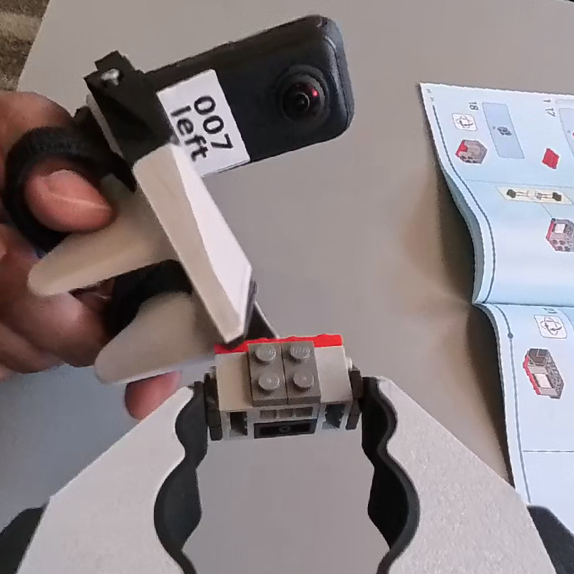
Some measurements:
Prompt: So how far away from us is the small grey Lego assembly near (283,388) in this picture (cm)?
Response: The camera is 13.4 cm from the small grey Lego assembly near (283,388).

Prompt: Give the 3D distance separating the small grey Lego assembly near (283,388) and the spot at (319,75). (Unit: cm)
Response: I get 17.1 cm.

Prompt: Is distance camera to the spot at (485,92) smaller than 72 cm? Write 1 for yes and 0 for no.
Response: 1

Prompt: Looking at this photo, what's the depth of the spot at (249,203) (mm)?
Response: The camera is 367 mm from the spot at (249,203).

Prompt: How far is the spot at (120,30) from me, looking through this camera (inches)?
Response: The camera is 17.5 in from the spot at (120,30).

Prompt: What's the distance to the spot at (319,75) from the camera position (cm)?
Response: 26.8 cm.

